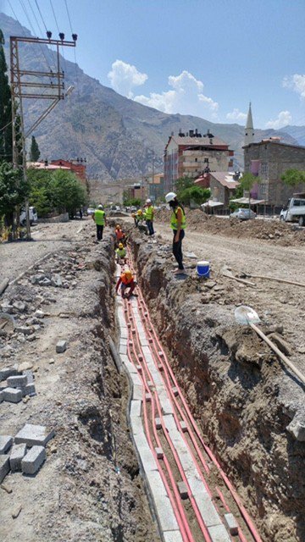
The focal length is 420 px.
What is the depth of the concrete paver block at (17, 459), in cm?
391.8
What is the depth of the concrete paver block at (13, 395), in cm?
504.3
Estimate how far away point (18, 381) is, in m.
5.248
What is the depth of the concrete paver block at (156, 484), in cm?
555.1
